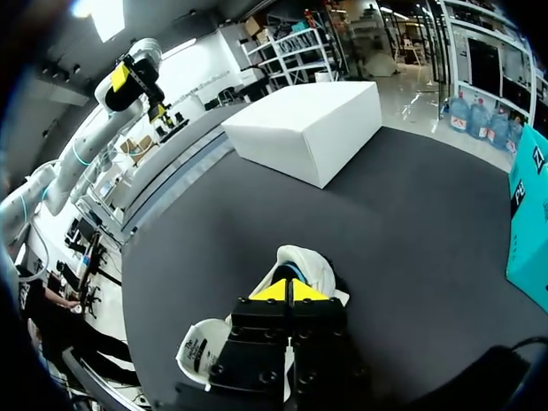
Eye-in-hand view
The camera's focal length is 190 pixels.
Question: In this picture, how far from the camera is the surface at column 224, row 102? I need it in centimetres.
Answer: The range from the camera to the surface at column 224, row 102 is 304.8 centimetres.

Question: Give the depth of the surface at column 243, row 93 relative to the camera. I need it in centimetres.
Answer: The distance from the camera to the surface at column 243, row 93 is 279.1 centimetres.

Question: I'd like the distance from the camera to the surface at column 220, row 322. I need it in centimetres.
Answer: The distance from the camera to the surface at column 220, row 322 is 13.2 centimetres.

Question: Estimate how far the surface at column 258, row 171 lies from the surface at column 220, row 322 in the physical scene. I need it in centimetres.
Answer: As the crow flies, the surface at column 220, row 322 to the surface at column 258, row 171 is 43.7 centimetres.

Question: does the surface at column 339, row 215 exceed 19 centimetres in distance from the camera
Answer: yes

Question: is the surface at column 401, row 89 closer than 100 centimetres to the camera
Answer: no

